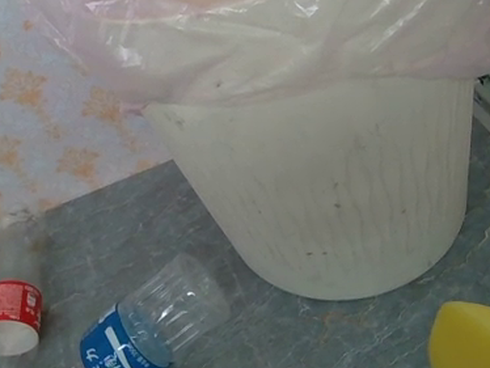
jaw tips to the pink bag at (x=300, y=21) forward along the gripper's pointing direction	159 millimetres.
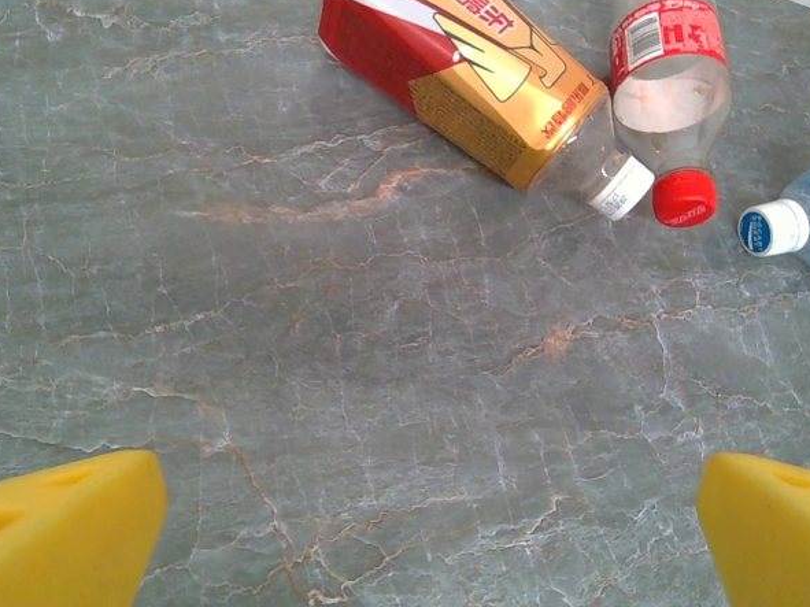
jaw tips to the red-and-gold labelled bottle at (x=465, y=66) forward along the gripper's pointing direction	191 millimetres.
